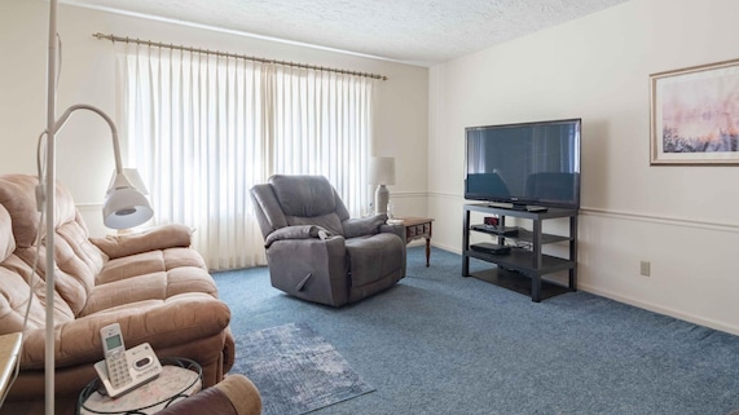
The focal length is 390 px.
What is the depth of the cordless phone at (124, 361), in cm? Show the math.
Edge pixels: (107, 325), (138, 387)
Actual size parallel to the image plane ~ 21.8 cm
Size in pixels = sqrt((138 - 107)**2 + (387 - 325)**2) = 69 px
Distance = focal length * actual size / size in pixels = 390 * 21.8 / 69 = 123.2 cm
